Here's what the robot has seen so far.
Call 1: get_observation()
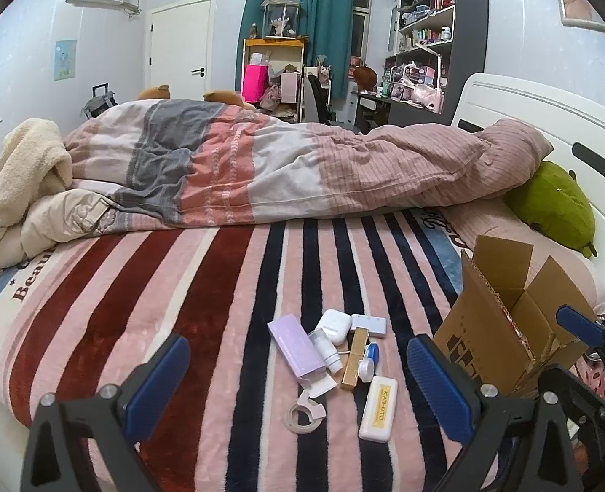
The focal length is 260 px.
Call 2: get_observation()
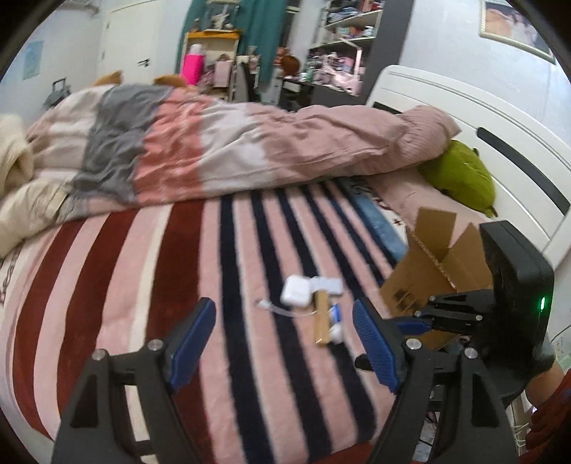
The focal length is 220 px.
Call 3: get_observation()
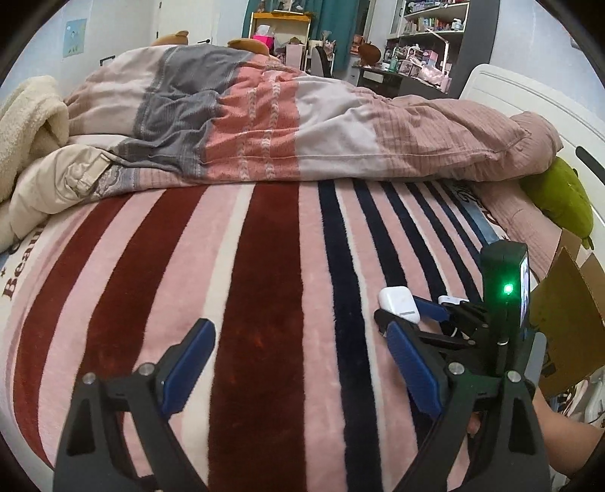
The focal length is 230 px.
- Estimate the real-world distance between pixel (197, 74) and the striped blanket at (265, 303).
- approx. 489 millimetres
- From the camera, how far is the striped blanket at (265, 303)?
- approx. 224 millimetres
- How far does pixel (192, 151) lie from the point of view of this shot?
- approx. 327 millimetres
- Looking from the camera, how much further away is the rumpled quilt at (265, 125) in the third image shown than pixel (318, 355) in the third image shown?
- approx. 150 millimetres
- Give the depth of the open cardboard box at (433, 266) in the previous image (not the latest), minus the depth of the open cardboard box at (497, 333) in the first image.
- 48 millimetres
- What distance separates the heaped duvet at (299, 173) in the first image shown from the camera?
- approx. 552 millimetres
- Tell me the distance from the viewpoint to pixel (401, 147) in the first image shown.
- approx. 594 millimetres
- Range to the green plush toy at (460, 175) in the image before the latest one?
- approx. 549 millimetres
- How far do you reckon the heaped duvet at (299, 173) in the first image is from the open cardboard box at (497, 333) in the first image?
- approx. 479 millimetres
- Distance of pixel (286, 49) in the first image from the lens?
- approx. 2168 millimetres
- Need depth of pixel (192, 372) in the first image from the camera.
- approx. 264 millimetres
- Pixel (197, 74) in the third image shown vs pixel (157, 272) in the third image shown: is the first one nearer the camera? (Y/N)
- N
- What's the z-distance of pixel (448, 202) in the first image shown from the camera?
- approx. 615 millimetres
